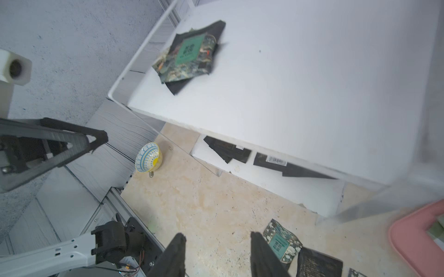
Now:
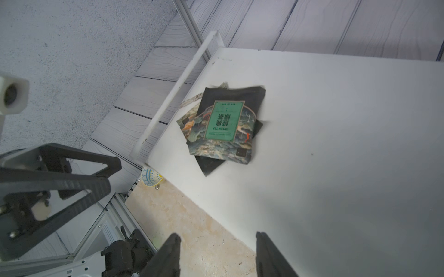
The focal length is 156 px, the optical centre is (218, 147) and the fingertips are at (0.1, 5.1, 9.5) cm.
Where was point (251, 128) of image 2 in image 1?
[211, 47]
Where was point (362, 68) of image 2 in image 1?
out of view
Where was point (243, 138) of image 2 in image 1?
[204, 55]
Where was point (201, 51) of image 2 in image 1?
[168, 10]
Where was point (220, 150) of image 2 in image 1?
[185, 70]
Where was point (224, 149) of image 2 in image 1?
[188, 67]
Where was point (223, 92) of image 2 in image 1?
[190, 33]
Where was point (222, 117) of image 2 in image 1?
[188, 47]
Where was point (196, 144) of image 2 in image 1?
[166, 73]
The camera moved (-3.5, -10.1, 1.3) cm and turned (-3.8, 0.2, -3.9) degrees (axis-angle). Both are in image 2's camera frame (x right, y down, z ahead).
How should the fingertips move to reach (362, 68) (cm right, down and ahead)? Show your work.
In image 1: out of view, so can't triangulate
Estimated depth ≈ 14.4 cm
Right of the camera ≈ 13.3 cm
Down from the camera ≈ -6.8 cm
Offset = (right, down, depth) - fingertips = (13.3, -6.8, 14.4) - (0.1, 5.1, 9.5) = (13.2, -11.9, 4.9) cm
Is that point where the fingertips would close? no
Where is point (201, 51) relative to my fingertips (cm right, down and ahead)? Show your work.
In image 1: (168, 10)
Lens distortion: small
Corrected for the turn = (168, 10) rotated by (3.8, -0.2, 3.9) degrees = (175, -13)
Disparity in y = -13 - 51 = -64 px
Pixels from centre = -13 - 147 = -160 px
Depth = (focal length * move down - pixels from centre * move ahead) / disparity = (156 * (-10.1) - (-160) * 1.3) / (-64) = (-1575.6 - (-208)) / (-64) = -1367.6 / (-64) = 21.4 cm
Right of the camera ≈ -2.4 cm
Down from the camera ≈ -12.3 cm
Offset = (right, down, depth) - fingertips = (-2.4, -12.3, 21.4) - (0.1, 5.1, 9.5) = (-2.5, -17.4, 11.9) cm
Is that point where the fingertips would close? no
